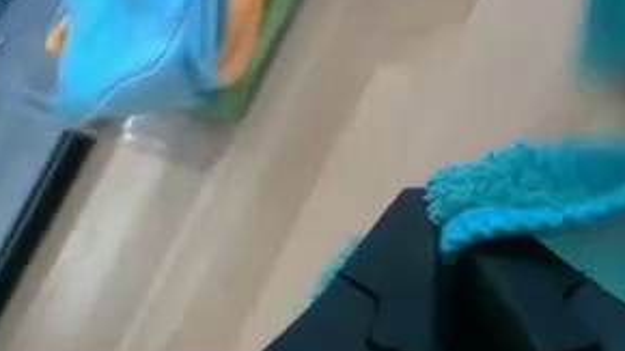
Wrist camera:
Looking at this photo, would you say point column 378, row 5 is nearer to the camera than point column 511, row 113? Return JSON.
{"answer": false}
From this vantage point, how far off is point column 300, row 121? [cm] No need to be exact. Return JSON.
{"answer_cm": 45}
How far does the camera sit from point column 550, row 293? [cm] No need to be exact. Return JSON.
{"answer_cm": 7}
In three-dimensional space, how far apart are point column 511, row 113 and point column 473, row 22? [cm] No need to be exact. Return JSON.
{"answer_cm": 6}
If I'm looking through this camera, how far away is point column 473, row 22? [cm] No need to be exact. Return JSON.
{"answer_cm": 39}
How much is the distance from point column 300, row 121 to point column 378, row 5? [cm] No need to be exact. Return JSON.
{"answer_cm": 9}
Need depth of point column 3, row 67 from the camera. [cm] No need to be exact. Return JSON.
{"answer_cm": 283}
